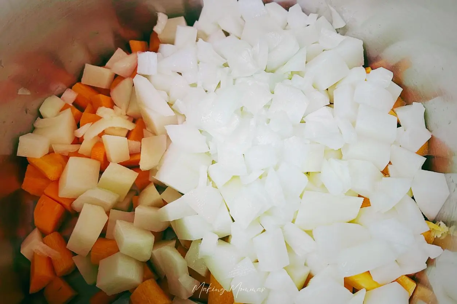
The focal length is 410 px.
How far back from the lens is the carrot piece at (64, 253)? 15.3 centimeters
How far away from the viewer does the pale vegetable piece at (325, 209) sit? 14.5 centimeters
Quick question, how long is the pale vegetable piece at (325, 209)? 2.3 centimeters
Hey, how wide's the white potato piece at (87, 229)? 0.9 centimeters
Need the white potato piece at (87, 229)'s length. 1.9 centimeters
